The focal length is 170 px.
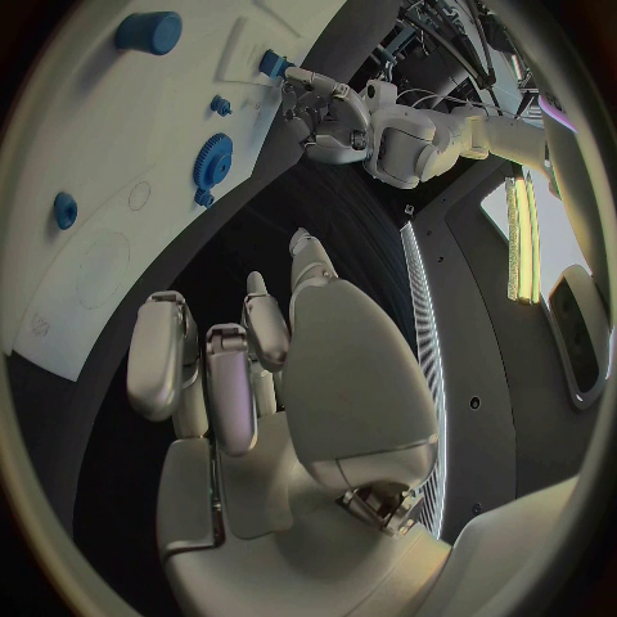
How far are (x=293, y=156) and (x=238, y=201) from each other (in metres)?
0.330

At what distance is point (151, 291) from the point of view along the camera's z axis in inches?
7.73

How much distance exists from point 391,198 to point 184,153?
3271 millimetres

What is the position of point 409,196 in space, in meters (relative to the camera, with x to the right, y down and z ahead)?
(1.879, -1.604, 2.503)

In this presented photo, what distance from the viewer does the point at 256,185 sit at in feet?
1.367

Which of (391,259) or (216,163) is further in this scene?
(391,259)

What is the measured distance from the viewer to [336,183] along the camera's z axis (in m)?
1.676

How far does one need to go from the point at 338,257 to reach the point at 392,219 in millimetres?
2281

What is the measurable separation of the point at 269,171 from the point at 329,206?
101.2cm

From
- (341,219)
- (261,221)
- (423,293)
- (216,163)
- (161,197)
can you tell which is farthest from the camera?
(423,293)

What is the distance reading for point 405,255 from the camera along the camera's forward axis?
7.862 ft

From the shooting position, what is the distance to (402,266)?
2.079 m

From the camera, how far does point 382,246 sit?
1.806 m

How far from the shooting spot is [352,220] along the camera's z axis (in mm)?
1521

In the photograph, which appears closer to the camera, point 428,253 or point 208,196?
point 208,196

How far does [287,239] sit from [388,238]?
184.1 cm

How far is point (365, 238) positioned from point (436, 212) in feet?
5.983

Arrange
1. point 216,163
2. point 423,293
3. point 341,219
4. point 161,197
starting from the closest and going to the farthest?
point 161,197 < point 216,163 < point 341,219 < point 423,293

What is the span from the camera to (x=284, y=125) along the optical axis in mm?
301

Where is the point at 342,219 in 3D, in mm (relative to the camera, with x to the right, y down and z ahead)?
(332, -613, 1389)

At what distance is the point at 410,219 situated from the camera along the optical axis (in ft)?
8.629

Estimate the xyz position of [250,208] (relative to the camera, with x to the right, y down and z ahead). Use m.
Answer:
(-0.264, -0.391, 0.774)

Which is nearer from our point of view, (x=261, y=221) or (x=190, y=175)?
(x=190, y=175)
